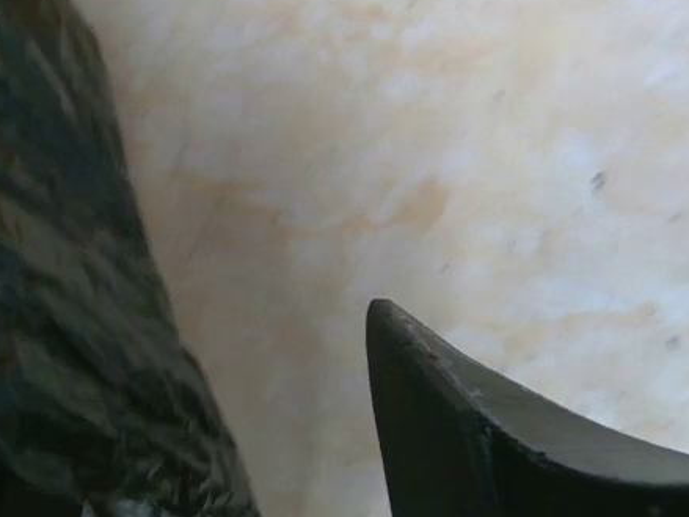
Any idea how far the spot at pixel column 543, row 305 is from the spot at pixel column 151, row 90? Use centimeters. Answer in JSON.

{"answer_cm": 16.4}

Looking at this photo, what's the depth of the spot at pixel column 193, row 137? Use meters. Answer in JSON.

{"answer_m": 0.253}

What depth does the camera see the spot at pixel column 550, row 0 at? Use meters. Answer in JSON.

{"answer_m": 0.252}

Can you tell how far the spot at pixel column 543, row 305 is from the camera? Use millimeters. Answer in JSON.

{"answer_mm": 234}

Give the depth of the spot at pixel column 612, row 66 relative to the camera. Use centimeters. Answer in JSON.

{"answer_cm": 24.6}

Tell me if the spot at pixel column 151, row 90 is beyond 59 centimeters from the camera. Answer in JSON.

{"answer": false}

